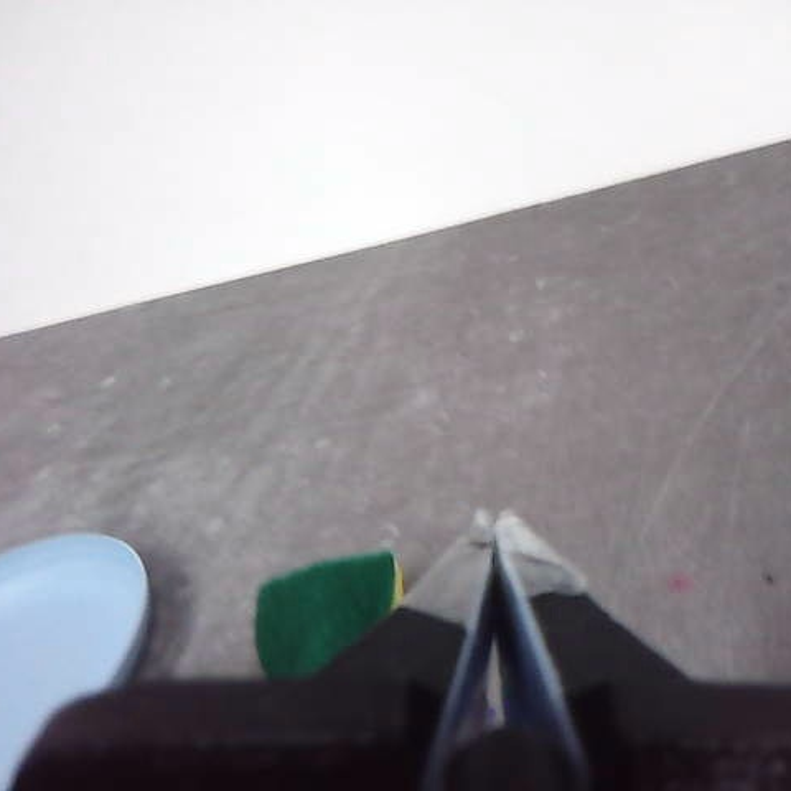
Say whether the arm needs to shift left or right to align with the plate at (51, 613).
Left, judging by the image.

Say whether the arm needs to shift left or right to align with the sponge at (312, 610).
Left, judging by the image.

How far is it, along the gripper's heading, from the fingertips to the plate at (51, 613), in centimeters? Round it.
About 24 cm, forward only.

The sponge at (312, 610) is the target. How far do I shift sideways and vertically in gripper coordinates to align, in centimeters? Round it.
It's 8 cm to the left and 13 cm down in the gripper's frame.

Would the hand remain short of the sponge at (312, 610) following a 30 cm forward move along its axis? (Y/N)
N

